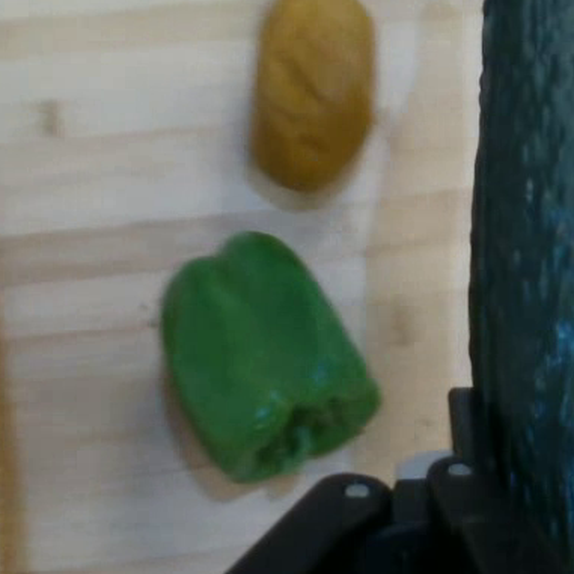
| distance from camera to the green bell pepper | 306 millimetres |
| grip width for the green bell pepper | 61 millimetres |
